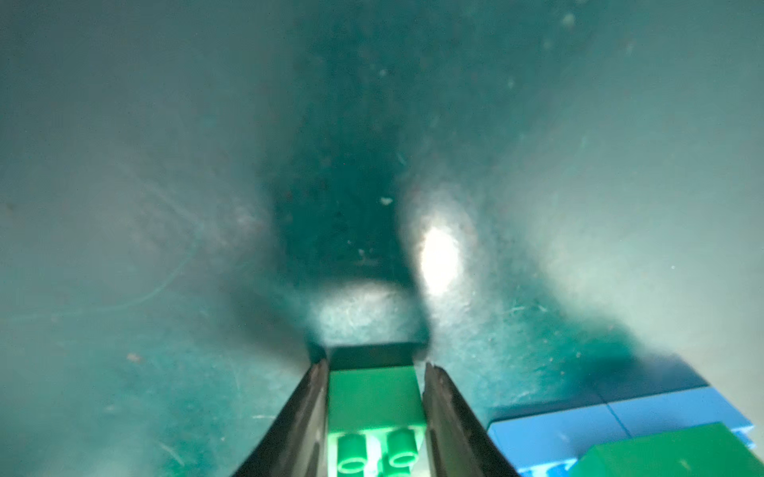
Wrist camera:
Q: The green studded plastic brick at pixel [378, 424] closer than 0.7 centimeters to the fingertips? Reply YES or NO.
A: NO.
